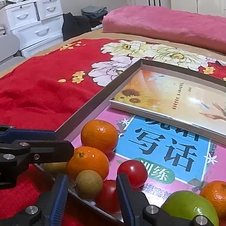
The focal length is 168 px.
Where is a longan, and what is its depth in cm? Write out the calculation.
Pixel: (88, 184)
Edge pixels: (74, 182), (102, 187)
Apparent span = sqrt((102 - 74)^2 + (187 - 182)^2) = 28 px
True span ≈ 2.2 cm
Distance = focal length * true span / apparent span = 168 * 2.2 / 28 = 13.2 cm
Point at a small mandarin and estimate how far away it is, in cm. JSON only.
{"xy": [217, 199], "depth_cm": 10.3}
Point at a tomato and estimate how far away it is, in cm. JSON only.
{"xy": [109, 197], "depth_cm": 12.8}
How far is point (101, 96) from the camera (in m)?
0.241
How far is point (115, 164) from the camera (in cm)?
17.9
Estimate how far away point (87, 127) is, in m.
0.180
